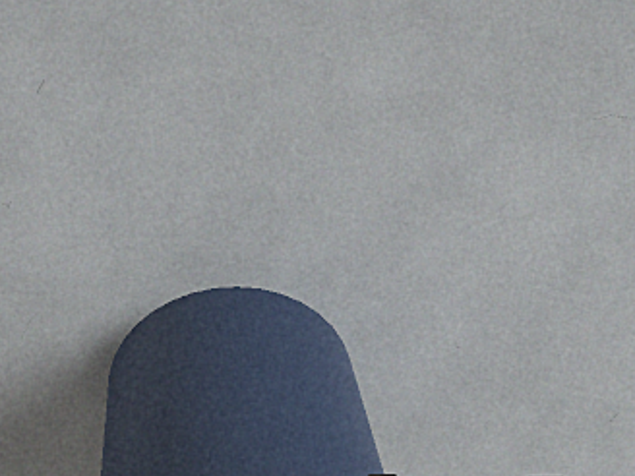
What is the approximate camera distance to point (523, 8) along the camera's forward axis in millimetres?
194

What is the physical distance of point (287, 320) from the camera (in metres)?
0.209

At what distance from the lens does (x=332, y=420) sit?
0.601 feet

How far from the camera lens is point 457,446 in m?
0.253

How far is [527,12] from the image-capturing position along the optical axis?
0.639 ft
